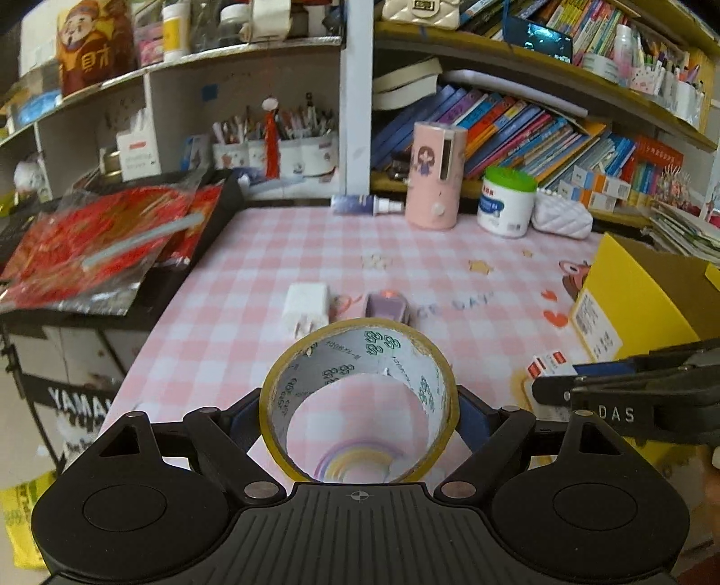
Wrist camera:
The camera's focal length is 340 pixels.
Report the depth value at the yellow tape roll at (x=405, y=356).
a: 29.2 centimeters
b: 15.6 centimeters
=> b
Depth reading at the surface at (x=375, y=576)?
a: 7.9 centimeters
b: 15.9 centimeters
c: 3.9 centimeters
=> c
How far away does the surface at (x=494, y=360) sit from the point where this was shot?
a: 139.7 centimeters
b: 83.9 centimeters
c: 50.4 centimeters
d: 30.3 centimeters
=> d
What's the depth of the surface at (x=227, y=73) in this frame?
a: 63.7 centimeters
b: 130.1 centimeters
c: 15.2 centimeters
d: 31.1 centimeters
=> a
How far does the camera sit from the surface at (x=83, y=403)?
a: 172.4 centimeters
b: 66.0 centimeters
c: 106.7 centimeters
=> b
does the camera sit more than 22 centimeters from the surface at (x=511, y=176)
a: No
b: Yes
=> b
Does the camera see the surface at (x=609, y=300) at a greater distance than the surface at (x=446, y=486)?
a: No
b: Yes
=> b
